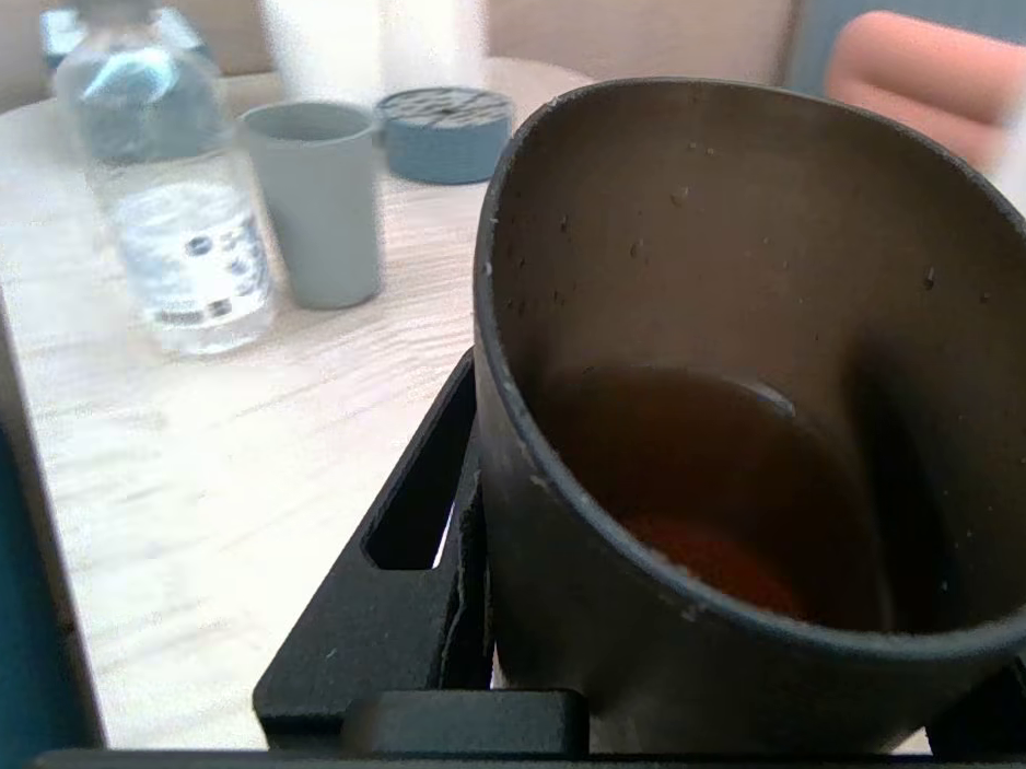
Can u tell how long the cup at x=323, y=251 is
0.137 m
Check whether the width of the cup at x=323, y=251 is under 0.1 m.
Yes
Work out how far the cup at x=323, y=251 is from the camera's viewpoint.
0.461 m
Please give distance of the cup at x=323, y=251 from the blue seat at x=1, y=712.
0.468 m
